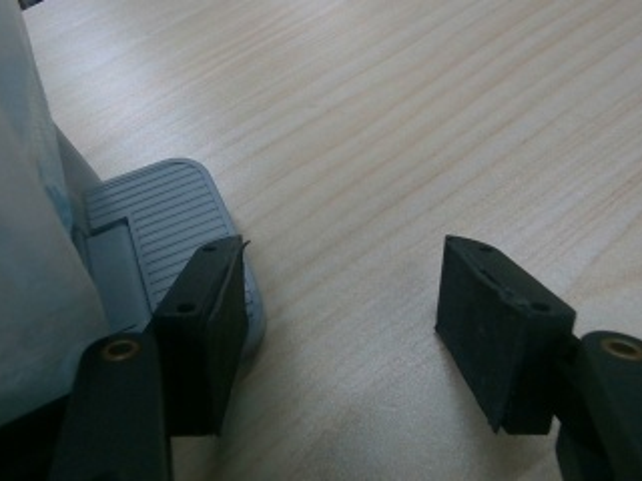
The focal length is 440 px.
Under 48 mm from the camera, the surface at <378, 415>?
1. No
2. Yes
1. No
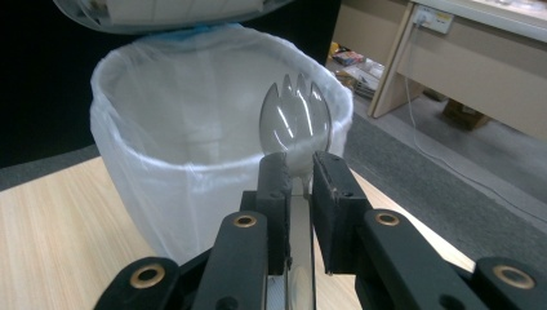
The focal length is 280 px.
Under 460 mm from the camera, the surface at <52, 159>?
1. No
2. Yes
1. No
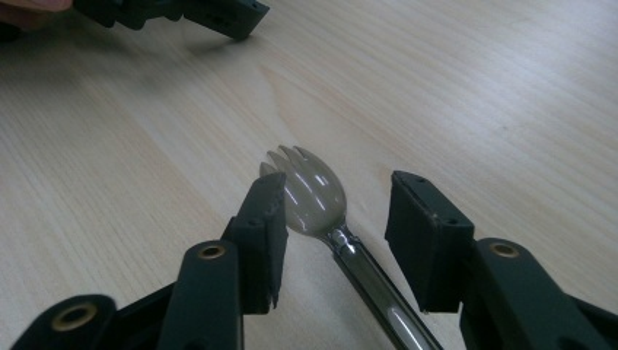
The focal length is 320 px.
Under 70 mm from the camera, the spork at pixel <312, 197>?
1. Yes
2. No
2. No
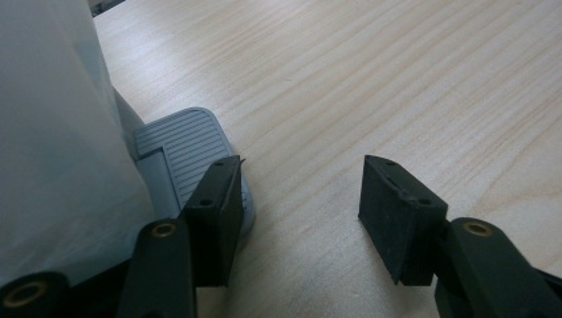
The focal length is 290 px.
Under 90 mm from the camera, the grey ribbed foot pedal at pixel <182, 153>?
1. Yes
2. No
2. No
